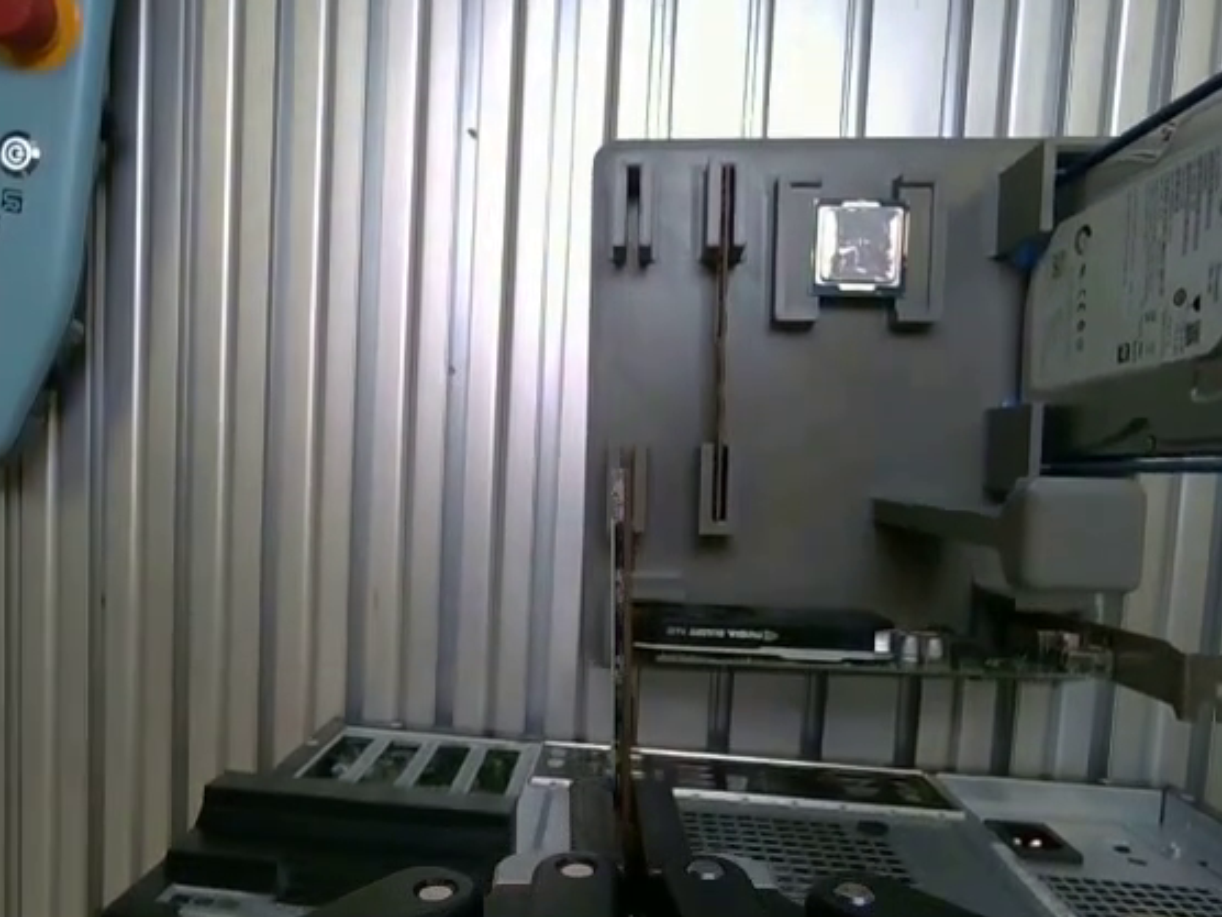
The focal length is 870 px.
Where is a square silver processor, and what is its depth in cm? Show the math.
Location: (858, 258)
Endpoints: (858, 293), (862, 201)
Size in the image = √((862 − 858)² + (293 − 201)²) = 92 px
Actual size ≈ 3.5 cm
Distance = focal length × actual size / size in the image = 870 × 3.5 / 92 = 33.1 cm
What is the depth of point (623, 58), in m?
0.35
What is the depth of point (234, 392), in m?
0.37
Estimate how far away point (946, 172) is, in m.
0.34
